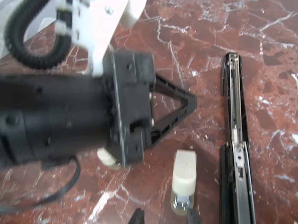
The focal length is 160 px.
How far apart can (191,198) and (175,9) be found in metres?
0.364

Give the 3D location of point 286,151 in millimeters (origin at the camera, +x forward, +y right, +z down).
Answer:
(192, 176, 47)

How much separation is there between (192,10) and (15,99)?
372 millimetres

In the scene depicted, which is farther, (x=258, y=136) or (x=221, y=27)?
(x=221, y=27)

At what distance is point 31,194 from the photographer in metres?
0.233

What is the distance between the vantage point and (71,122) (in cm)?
10.7

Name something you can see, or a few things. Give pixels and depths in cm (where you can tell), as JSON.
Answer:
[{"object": "stapler", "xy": [236, 106], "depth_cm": 20.6}, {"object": "small cream block", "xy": [184, 170]}]

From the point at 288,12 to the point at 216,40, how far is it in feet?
0.504

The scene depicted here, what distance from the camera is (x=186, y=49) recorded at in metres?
0.309

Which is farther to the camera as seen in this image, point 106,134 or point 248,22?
point 248,22

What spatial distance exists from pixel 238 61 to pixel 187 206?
0.655 feet

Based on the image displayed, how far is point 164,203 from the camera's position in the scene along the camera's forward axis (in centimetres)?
19.3

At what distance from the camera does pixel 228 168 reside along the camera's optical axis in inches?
7.03

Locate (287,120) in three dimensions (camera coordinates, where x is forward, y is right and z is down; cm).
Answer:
(21.0, 19.2, 1.0)

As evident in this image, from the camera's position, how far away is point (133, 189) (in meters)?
0.209

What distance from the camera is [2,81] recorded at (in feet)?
0.298

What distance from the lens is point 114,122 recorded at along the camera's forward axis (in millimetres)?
107

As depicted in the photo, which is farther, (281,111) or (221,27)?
(221,27)
